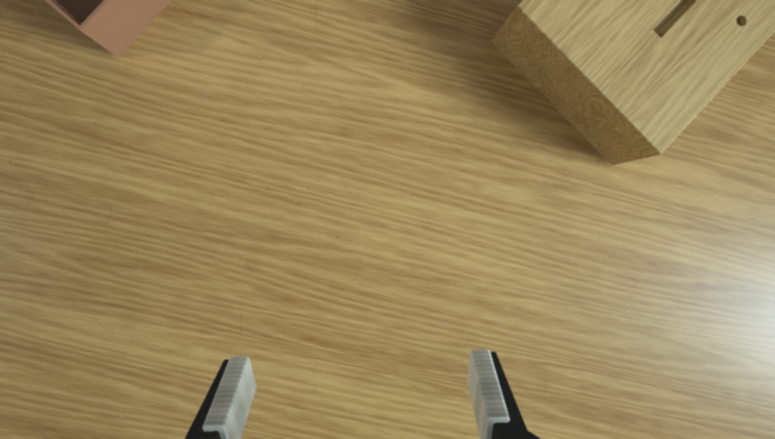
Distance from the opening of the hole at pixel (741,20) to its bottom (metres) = 0.003
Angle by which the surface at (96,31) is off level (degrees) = 90
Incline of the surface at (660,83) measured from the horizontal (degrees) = 0
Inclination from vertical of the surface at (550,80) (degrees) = 0
